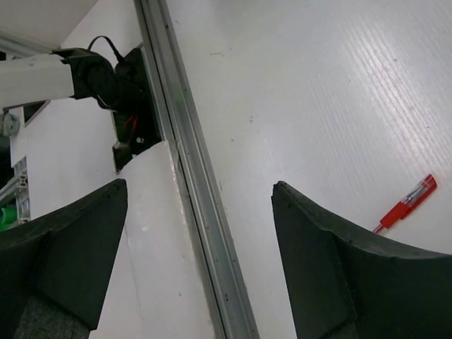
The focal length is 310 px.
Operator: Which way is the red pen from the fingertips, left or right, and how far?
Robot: right: 21.1 cm
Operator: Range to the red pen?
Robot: 29.1 cm
